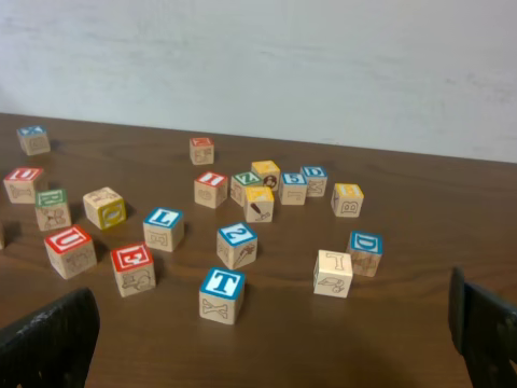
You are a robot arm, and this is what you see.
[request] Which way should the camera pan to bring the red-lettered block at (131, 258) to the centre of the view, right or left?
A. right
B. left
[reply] B
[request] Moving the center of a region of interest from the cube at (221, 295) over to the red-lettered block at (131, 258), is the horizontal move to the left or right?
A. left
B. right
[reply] A
